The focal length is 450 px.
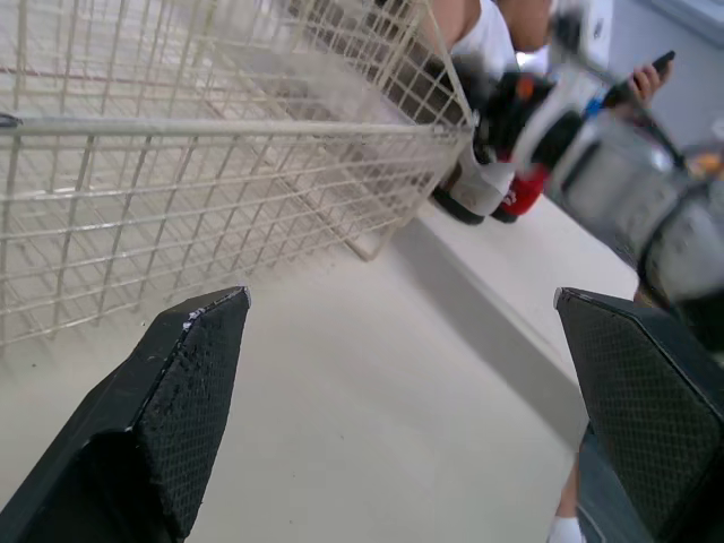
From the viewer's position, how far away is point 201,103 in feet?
1.066

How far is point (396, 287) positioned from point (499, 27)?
897mm

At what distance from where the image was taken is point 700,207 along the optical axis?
0.827ft

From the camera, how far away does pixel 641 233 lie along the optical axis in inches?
10.88

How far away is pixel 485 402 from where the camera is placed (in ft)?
0.888

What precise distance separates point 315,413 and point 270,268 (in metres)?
0.090

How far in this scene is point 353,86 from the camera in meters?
0.298

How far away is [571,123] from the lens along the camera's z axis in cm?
29.1

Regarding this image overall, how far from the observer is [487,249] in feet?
1.403

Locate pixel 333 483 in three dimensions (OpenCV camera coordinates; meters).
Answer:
(-0.013, 0.087, 0.182)

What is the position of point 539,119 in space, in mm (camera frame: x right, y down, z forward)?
(116, -102, 298)

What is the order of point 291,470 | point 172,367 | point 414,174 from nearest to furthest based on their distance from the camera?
point 172,367, point 291,470, point 414,174

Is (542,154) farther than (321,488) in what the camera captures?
Yes

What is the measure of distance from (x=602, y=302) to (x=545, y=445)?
22.0cm

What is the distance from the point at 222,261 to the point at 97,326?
0.072m

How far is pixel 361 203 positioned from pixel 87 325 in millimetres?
211

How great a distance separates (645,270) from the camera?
0.948 feet

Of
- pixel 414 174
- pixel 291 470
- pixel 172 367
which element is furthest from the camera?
pixel 414 174

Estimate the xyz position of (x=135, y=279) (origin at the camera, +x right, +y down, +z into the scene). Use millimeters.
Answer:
(-98, 4, 188)

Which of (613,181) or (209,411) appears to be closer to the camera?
(209,411)

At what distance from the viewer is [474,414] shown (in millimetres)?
258

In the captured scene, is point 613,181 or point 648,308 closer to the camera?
point 648,308

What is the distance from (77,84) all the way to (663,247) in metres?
0.373
